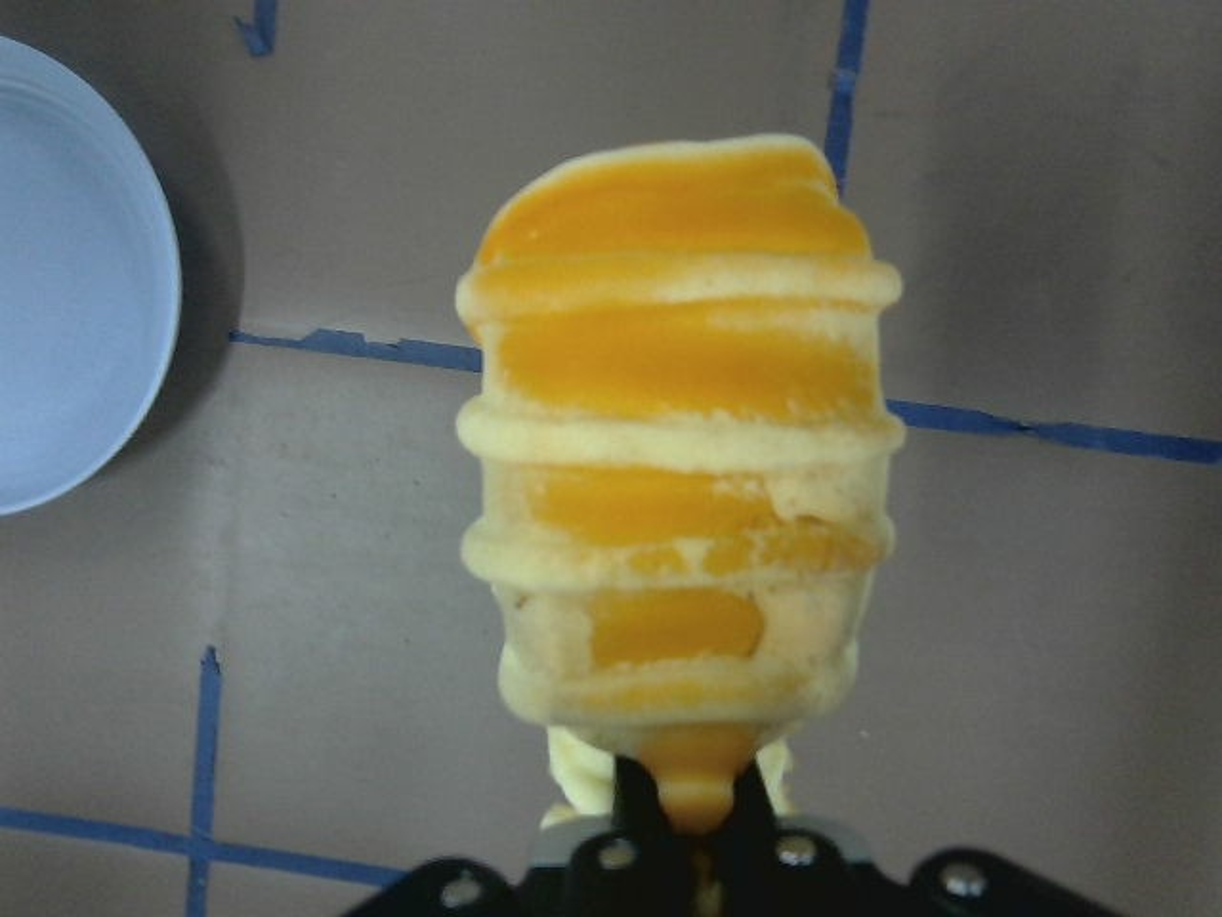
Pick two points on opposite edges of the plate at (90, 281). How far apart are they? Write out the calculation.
Physical size ≈ 15.5 cm
Edges: (90, 88), (90, 474)
Apparent size = 474 - 88 = 386 px
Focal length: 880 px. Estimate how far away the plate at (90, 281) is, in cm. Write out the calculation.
Distance from the camera = focal length × physical size / apparent size = 880 × 15.5 / 386 = 35.3 cm
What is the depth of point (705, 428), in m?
0.13
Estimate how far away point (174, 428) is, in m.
0.39
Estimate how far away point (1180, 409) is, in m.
0.37
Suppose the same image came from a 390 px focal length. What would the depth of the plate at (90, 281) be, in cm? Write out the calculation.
Distance from the camera = focal length × physical size / apparent size = 390 × 15.5 / 386 = 15.7 cm
